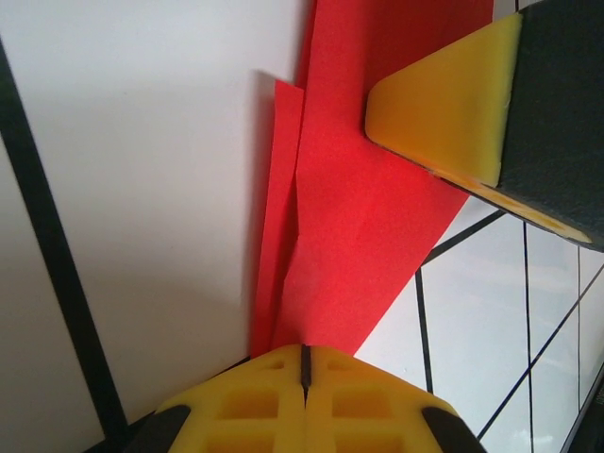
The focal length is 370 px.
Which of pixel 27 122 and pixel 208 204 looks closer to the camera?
pixel 27 122

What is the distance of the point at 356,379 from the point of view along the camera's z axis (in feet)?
0.240

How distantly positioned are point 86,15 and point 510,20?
80 mm

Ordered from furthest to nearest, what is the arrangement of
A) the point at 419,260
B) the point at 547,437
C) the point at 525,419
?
1. the point at 547,437
2. the point at 525,419
3. the point at 419,260

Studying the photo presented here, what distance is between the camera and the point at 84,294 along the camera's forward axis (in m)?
0.064

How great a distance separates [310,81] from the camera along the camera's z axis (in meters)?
0.090

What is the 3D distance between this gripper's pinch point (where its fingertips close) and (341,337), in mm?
16

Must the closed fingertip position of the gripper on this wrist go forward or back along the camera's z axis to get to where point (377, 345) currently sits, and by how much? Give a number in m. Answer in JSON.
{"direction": "forward", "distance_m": 0.025}

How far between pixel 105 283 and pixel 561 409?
317 millimetres

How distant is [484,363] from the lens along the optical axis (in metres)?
0.172

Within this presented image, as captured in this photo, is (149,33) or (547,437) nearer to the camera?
(149,33)

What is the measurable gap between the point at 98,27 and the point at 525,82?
81 millimetres

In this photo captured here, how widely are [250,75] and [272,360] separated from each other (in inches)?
2.48

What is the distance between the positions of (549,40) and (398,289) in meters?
0.077

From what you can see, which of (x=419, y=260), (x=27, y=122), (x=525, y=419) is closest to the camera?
(x=27, y=122)

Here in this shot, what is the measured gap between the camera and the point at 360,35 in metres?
0.100

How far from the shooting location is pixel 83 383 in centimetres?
6.5

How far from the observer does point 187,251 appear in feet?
0.248

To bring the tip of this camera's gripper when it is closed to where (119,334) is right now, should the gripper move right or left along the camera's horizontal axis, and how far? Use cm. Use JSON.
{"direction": "left", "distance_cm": 3.5}

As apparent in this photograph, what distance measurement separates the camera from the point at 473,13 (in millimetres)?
138

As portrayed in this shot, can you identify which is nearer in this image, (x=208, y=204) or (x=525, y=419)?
(x=208, y=204)

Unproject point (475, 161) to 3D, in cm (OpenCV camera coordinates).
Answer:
(3.8, -1.4, 8.0)

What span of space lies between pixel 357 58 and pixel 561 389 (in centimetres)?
27.9

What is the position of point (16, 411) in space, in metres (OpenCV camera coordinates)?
(-0.045, 0.029, 0.059)

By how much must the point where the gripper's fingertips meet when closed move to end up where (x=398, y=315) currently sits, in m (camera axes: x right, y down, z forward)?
(0.032, -0.005, 0.031)

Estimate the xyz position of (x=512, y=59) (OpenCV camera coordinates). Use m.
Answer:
(0.044, -0.035, 0.076)

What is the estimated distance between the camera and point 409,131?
93mm
